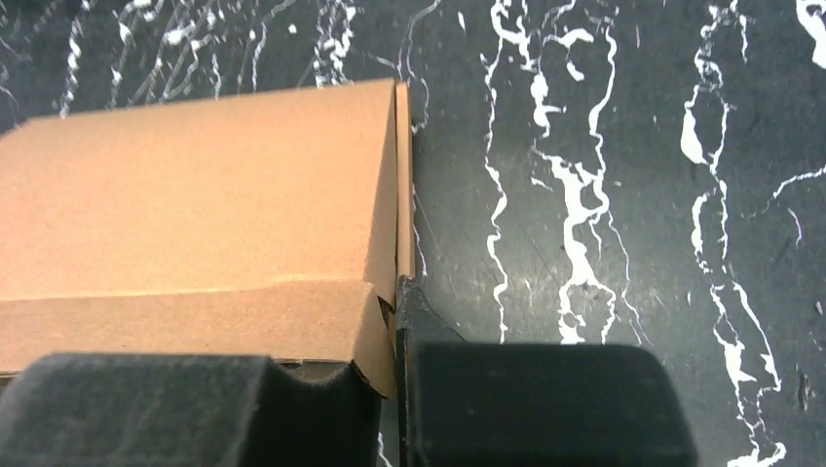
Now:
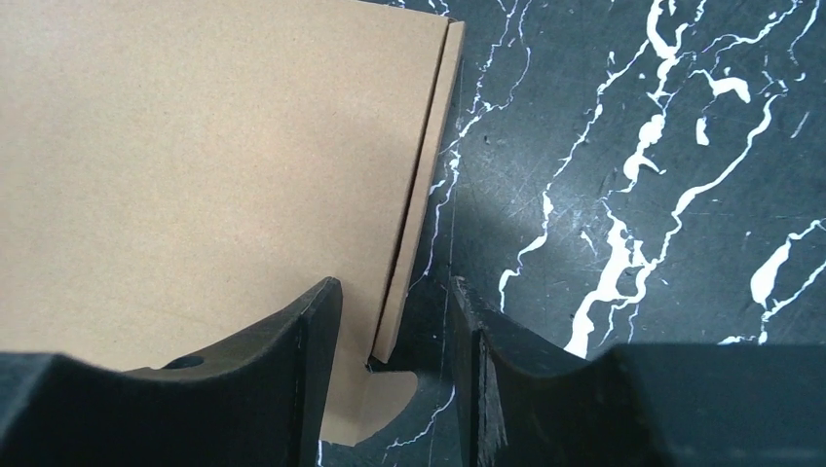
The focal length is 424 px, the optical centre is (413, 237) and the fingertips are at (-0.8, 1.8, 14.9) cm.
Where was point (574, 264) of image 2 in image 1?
[539, 206]
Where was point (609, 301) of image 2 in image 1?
[584, 220]
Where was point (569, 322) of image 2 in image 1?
[563, 253]
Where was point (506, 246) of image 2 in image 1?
[479, 218]
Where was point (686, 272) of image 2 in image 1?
[629, 168]
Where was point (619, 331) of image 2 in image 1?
[607, 240]
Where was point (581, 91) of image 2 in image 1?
[474, 88]
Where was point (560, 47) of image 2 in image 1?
[444, 68]
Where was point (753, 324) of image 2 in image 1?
[708, 179]
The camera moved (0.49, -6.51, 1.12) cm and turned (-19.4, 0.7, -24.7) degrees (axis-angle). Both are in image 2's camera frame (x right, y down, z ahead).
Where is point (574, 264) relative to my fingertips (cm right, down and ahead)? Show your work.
Match in image 1: (539, 206)
Lens distortion: small
With the camera's turn undone = (539, 206) rotated by (19.4, -0.7, 24.7) degrees = (574, 118)
Disparity in y = 118 - 264 = -146 px
Pixels from centre = 118 - 237 = -119 px
Depth = (focal length * move down - pixels from centre * move ahead) / disparity = (424 * (-6.51) - (-119) * 1.12) / (-146) = (-2760.24 - (-133.28)) / (-146) = -2626.96 / (-146) = 18.0 cm
Right of the camera = (x - centre x) * depth / focal length = (574 - 413) * 18.0 / 424 = 6.8 cm
Down from the camera = (y - centre y) * depth / focal length = (264 - 237) * 18.0 / 424 = 1.1 cm
From the fingertips = (right, down, depth) - fingertips = (6.8, 1.1, 18.0) - (-0.8, 1.8, 14.9) = (7.6, -0.7, 3.1) cm
Between the fingers? no
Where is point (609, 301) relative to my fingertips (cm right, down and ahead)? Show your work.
Match in image 1: (584, 220)
Lens distortion: small
With the camera's turn undone = (584, 220) rotated by (19.4, -0.7, 24.7) degrees = (608, 152)
Disparity in y = 152 - 301 = -149 px
Pixels from centre = 152 - 237 = -85 px
Depth = (focal length * move down - pixels from centre * move ahead) / disparity = (424 * (-6.51) - (-85) * 1.12) / (-149) = (-2760.24 - (-95.2)) / (-149) = -2665.04 / (-149) = 17.9 cm
Right of the camera = (x - centre x) * depth / focal length = (609 - 413) * 17.9 / 424 = 8.3 cm
Down from the camera = (y - centre y) * depth / focal length = (301 - 237) * 17.9 / 424 = 2.7 cm
From the fingertips = (right, down, depth) - fingertips = (8.3, 2.7, 17.9) - (-0.8, 1.8, 14.9) = (9.1, 0.9, 3.0) cm
Between the fingers? no
